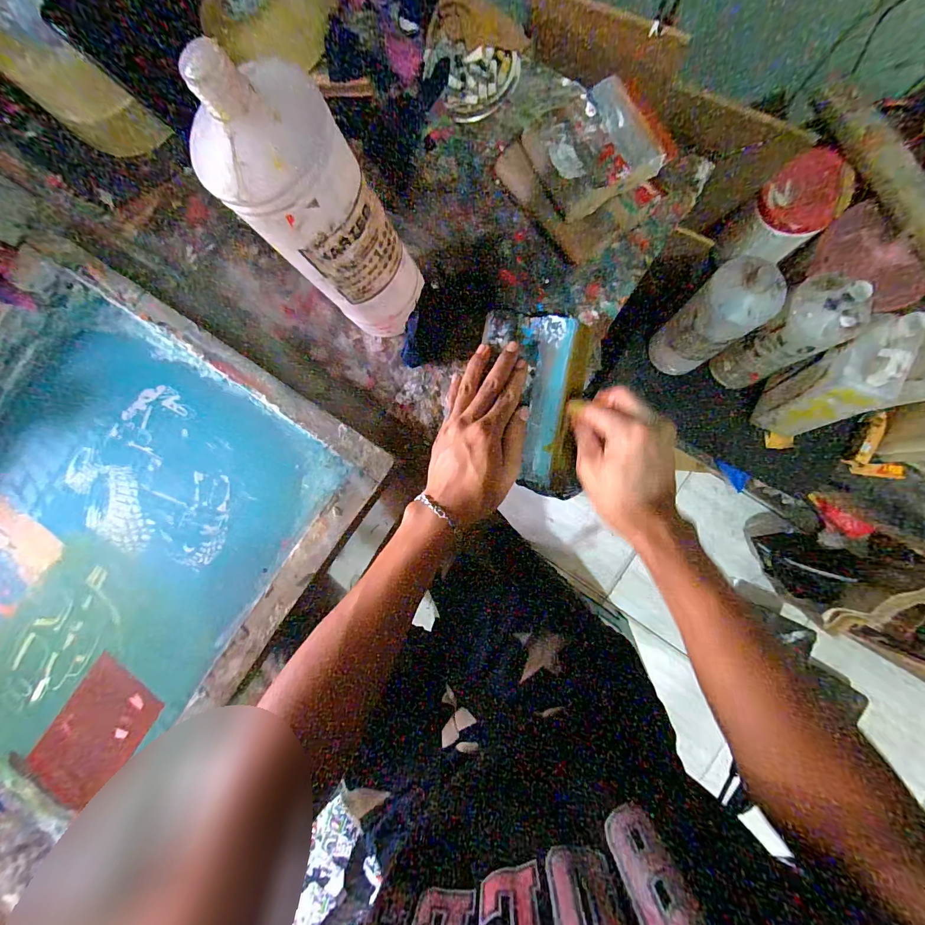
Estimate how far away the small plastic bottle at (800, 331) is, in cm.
52.8
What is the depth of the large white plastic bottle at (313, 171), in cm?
28.8
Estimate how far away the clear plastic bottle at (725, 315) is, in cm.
54.9
